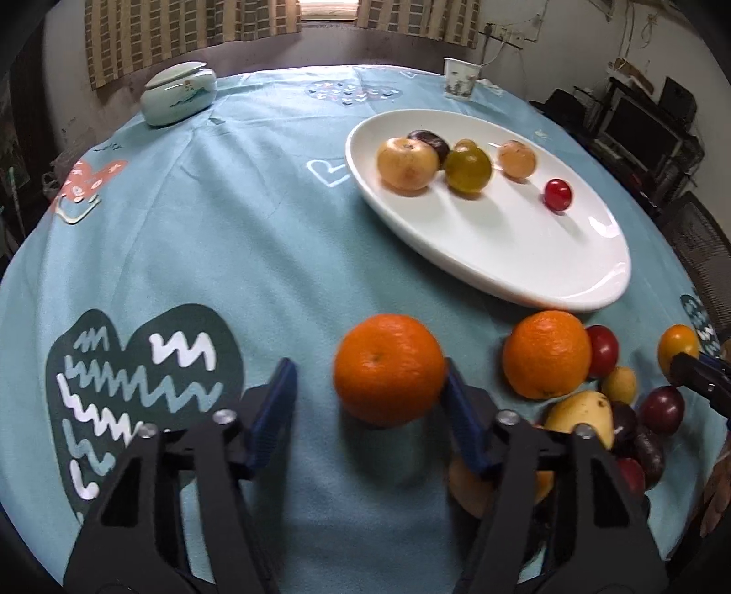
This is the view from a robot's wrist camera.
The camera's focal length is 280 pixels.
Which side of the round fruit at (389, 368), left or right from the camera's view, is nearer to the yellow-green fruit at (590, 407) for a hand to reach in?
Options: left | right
right
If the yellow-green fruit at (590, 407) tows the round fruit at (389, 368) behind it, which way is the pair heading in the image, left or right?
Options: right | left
right
